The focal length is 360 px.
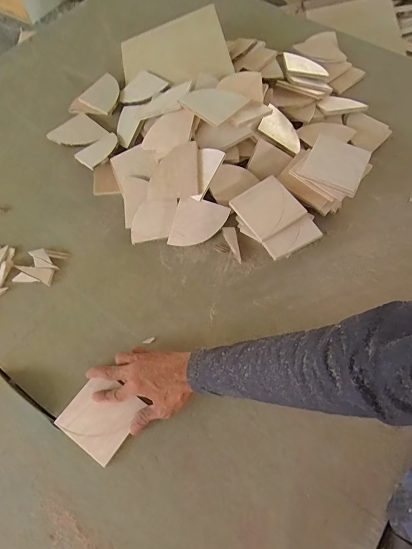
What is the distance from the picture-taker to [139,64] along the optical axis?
81.8 centimetres

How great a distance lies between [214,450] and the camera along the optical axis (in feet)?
1.723

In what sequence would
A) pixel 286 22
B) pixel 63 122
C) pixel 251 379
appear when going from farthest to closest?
pixel 286 22 → pixel 63 122 → pixel 251 379

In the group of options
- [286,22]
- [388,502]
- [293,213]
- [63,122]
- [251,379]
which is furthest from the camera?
[286,22]

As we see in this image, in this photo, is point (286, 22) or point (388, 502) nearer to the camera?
point (388, 502)

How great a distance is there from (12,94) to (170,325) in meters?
0.698

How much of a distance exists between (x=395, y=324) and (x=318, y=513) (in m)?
0.319

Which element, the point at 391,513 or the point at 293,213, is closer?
the point at 391,513

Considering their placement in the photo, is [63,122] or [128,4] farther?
[128,4]

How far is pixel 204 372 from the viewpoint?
1.541ft

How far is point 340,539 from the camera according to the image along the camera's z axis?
0.471 meters

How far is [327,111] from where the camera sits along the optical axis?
0.772 metres

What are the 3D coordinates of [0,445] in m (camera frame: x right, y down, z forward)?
(-0.302, 0.251, 0.523)

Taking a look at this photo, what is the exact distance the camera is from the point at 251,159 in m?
0.701

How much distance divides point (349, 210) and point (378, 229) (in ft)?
0.212

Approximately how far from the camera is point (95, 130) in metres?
0.777

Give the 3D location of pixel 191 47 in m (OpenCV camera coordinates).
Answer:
(-0.030, -0.487, 0.761)

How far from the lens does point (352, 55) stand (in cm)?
90.5

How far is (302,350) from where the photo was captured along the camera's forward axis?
1.279 feet

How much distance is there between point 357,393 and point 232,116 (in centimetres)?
53.5

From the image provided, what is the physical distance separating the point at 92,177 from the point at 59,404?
0.439 meters

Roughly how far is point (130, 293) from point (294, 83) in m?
0.591

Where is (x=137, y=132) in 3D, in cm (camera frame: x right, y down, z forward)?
(-14.3, -29.7, 74.1)
